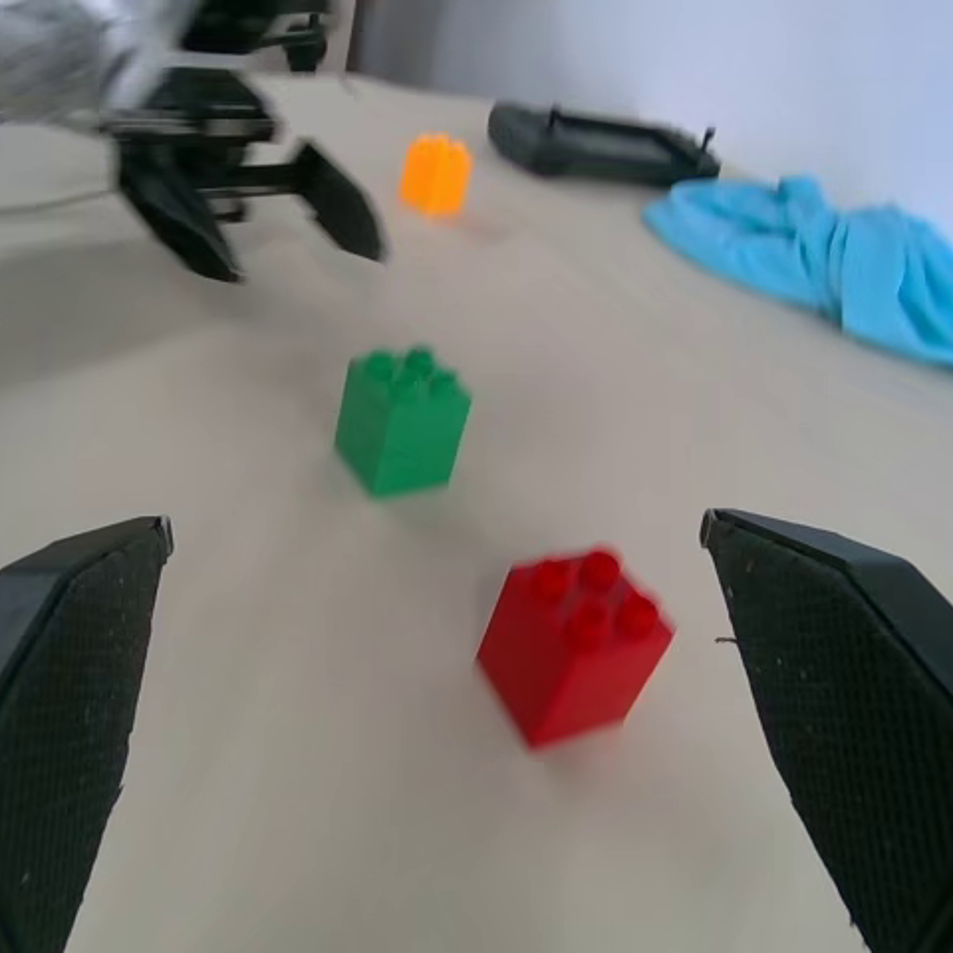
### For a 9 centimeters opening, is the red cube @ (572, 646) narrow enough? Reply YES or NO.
YES

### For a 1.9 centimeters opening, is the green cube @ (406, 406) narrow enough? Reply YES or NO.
NO

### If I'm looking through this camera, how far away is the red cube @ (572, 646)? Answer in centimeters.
18.9 centimeters

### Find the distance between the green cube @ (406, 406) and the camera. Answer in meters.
0.256 meters

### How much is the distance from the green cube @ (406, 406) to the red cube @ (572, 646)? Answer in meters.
0.100 meters

